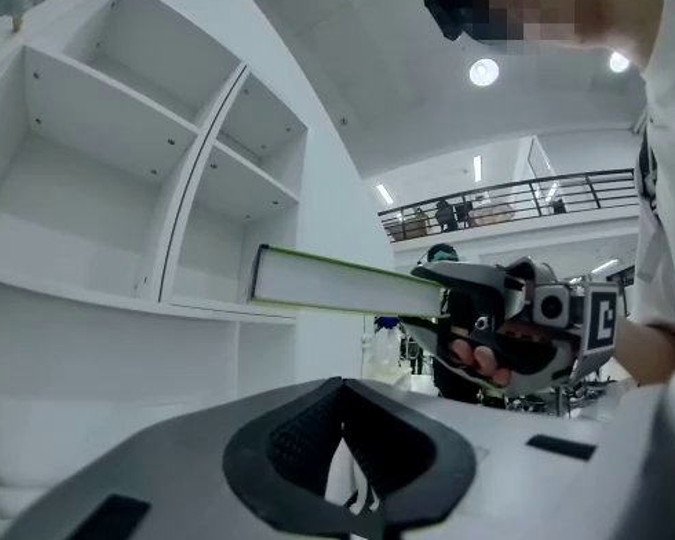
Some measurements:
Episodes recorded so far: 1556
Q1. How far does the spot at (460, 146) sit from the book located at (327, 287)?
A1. I get 5.874 metres.

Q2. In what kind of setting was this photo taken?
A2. The photo was taken in a bright, white indoor space with a high ceiling and a railed upper level.

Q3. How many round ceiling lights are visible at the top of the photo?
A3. There are two round ceiling lights visible.

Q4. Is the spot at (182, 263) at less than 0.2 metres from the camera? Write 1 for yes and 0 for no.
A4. 0

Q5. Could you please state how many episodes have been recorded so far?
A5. A total of 1556 episodes have been recorded so far.

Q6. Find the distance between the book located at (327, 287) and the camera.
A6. I'd estimate 0.117 metres.

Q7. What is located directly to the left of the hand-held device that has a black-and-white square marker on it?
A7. A book gripped by the device extends to its left, in front of the white shelving.

